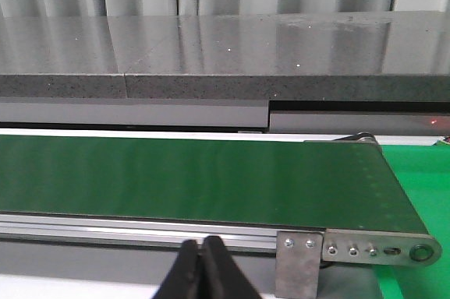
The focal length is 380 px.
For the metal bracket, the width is 1.3 in.
